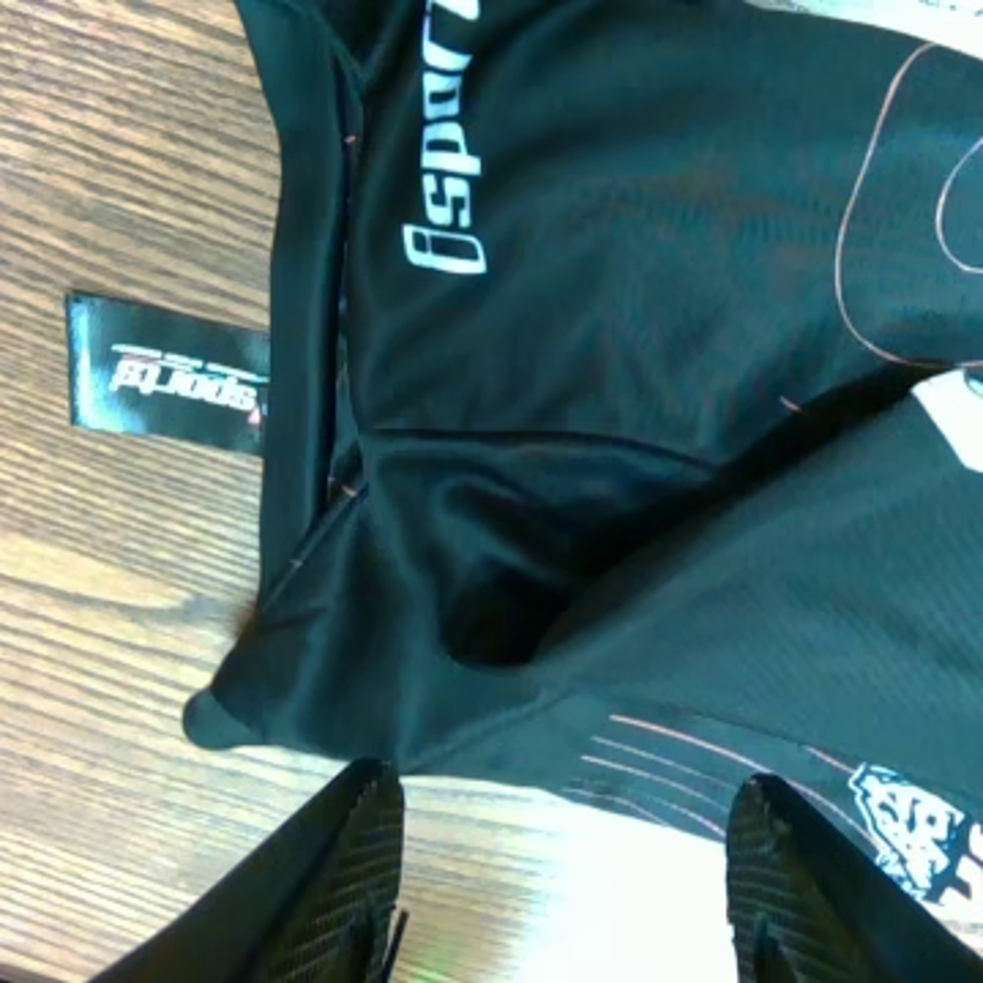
Q: How long does the small black label measure from end to end? In centimetres, please. Round it. Reply in plain English.
A: Around 4 cm long.
